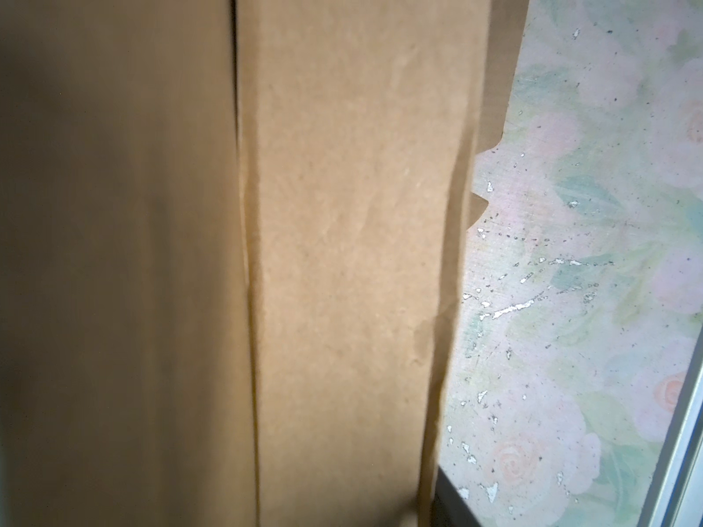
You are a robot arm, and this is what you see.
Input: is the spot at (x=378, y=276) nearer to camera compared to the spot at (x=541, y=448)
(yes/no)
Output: yes
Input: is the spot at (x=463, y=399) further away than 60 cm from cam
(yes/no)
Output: no
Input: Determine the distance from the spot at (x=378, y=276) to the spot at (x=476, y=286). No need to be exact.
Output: Just about 19 cm.
